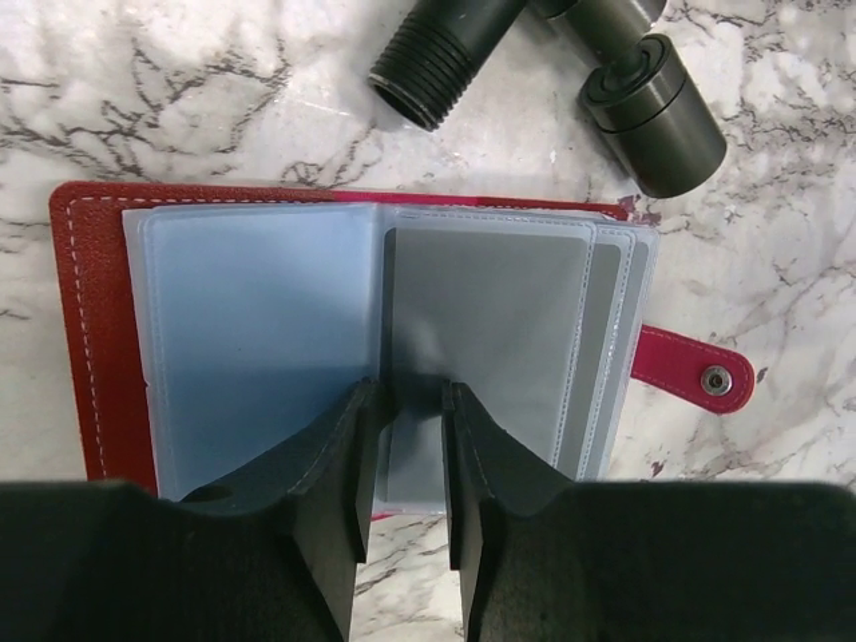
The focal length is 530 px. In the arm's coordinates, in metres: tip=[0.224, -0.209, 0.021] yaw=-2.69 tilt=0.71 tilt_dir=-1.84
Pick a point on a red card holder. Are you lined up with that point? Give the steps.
Red card holder: pixel (673, 361)
Spot straight below the gripper: (408, 393)
Error right in the image ≈ 0.085 m
Error up in the image ≈ 0.000 m
Image right, in the arm's axes = (cos(yaw), sin(yaw)) = (cos(-2.69), sin(-2.69)) = (-0.900, -0.436)
Image up, in the arm's axes = (-sin(yaw), cos(yaw)) = (0.436, -0.900)
Move = error right × image right + error up × image up = 0.085 × (-0.900, -0.436) + 0.000 × (0.436, -0.900) = (-0.077, -0.037) m
Goal = tip + move = (0.224, -0.209) + (-0.077, -0.037) = (0.147, -0.246) m
Length of the move = √((-0.077)² + (-0.037)²) = 0.085 m
Lined up (within 0.02 m)? 0.085 ≥ 0.02, so no
